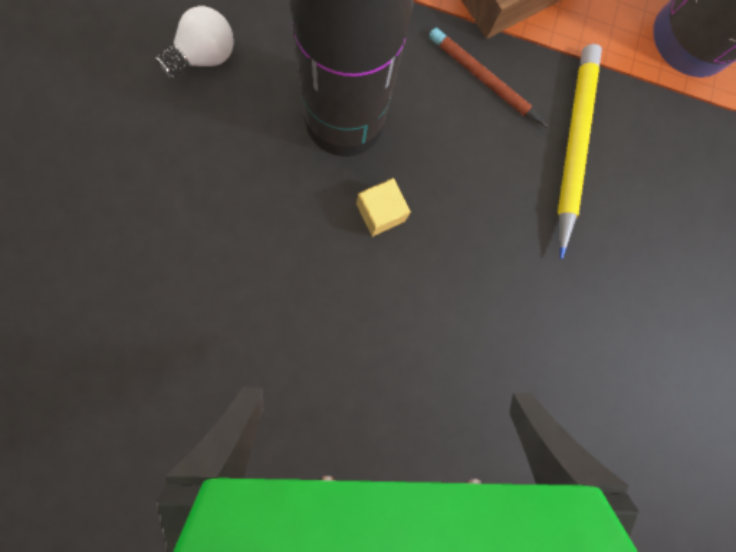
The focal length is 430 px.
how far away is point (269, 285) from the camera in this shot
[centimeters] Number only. 26.0
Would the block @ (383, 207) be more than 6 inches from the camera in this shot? yep
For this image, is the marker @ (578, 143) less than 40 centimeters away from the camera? yep
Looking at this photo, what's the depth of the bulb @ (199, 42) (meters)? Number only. 0.250
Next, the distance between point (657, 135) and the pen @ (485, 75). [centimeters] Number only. 12.7
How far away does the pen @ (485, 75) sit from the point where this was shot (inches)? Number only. 11.2
